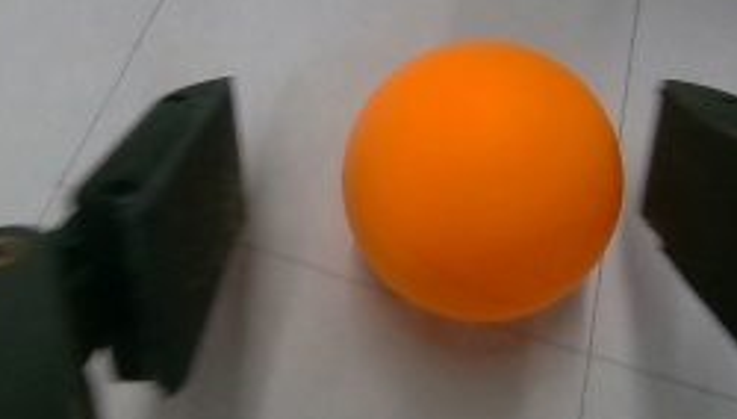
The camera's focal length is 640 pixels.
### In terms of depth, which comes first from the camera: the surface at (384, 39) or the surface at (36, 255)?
the surface at (36, 255)

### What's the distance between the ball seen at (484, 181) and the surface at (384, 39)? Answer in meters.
Just about 0.058 meters.

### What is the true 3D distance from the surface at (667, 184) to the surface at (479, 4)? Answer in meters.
My estimate is 0.061 meters.

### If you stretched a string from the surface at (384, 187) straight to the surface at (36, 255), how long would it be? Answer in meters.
Approximately 0.039 meters.

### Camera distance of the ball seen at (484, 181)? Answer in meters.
Somewhere near 0.077 meters.

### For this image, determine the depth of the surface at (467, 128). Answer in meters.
The surface at (467, 128) sits about 0.079 meters away.

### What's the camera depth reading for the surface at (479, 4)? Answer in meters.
Around 0.132 meters.

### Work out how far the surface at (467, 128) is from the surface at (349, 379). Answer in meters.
The distance is about 0.046 meters.

